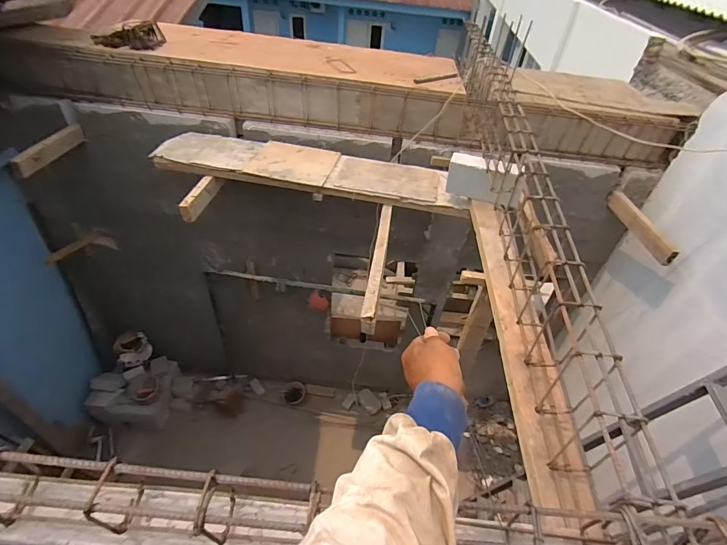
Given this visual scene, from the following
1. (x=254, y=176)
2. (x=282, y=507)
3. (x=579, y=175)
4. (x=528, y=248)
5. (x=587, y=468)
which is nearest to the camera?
(x=282, y=507)

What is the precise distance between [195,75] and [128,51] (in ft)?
1.312

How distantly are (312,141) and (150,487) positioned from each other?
2137 mm

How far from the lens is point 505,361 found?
1302 mm

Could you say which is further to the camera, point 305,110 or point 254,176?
point 305,110

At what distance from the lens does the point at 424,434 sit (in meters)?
0.345

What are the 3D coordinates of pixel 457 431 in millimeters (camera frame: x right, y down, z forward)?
(94, 157, 376)

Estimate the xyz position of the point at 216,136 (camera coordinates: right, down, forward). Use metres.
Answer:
(-0.949, -0.891, 2.460)

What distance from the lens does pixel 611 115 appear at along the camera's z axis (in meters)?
2.157

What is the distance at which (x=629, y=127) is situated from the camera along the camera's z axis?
7.109ft

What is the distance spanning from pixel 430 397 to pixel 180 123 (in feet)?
8.567

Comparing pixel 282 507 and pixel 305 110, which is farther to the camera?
pixel 305 110

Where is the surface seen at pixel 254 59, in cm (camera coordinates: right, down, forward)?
(-66.6, -131.4, 230.4)

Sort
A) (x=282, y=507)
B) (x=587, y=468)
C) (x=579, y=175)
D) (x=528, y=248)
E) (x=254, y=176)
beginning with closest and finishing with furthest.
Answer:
(x=282, y=507) → (x=587, y=468) → (x=528, y=248) → (x=254, y=176) → (x=579, y=175)

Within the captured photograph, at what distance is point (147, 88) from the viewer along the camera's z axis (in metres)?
2.349

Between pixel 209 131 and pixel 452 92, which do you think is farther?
pixel 209 131

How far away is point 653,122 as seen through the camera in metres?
2.195

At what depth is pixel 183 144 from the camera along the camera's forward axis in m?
2.229

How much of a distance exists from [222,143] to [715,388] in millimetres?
2767

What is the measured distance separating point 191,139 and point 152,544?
2139 millimetres

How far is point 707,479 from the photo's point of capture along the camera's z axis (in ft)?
4.842

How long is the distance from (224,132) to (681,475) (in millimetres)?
3176

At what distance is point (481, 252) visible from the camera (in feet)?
5.643
